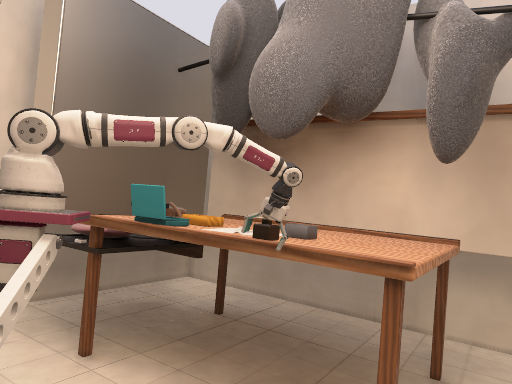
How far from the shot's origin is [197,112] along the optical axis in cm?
341.9

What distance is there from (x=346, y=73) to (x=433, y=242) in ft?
3.63

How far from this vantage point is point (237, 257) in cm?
394.6

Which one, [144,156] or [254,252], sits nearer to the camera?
[254,252]

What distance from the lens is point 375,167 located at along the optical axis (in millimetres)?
2701

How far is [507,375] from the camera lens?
226.2 cm

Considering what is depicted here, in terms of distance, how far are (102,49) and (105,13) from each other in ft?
0.82

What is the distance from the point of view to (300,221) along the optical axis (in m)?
2.99

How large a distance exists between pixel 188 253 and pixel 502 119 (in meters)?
2.19

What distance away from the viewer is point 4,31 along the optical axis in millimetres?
2635

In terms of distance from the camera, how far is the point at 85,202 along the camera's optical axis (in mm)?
2561

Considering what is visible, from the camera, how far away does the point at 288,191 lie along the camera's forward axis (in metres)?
1.22

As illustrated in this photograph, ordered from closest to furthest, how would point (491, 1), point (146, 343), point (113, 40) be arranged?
1. point (146, 343)
2. point (113, 40)
3. point (491, 1)

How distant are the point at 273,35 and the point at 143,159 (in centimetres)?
132.8

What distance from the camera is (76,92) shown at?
2465mm

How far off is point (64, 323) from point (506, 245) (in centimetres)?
279.3

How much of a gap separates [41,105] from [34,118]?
5.675ft

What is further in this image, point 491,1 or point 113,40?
point 491,1

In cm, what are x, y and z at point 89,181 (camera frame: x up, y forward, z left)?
(7.1, 257.6, 112.6)

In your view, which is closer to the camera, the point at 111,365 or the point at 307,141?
the point at 111,365

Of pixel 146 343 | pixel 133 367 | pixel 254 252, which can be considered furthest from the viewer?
pixel 146 343

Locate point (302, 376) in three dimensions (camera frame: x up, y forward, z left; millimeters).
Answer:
(-975, 2012, -246)

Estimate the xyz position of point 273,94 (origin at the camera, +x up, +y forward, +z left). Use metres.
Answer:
(0.607, 2.372, -0.109)
